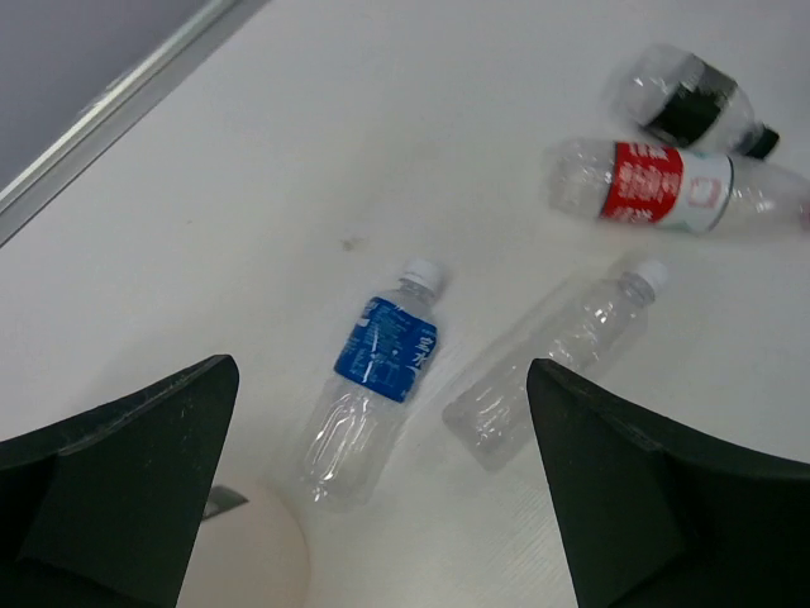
How far off is the translucent white bin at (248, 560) from the hand's fingertips?
A. 19.4 centimeters
B. 33.5 centimeters
C. 6.5 centimeters
D. 11.3 centimeters
-> B
How far are the pincers' tips from the blue-labelled bottle at (386, 361)?
A. 82.9 centimeters
B. 23.0 centimeters
C. 35.3 centimeters
D. 54.1 centimeters
-> B
What's the approach distance from the fingertips to the black-labelled bottle at (689, 107)?
A. 18.5 centimeters
B. 29.9 centimeters
-> B
What advance is still needed to bring the fingertips level with the red-labelled bottle at (667, 188)?
A. 43.6 centimeters
B. 12.8 centimeters
C. 23.6 centimeters
D. 6.9 centimeters
-> C
The black-labelled bottle at (689, 107) is on the left or the right of the end effector?
A. right
B. left
-> A
Which way should the end effector shift to line up with the red-labelled bottle at (667, 188), left or right?
A. right
B. left
-> A
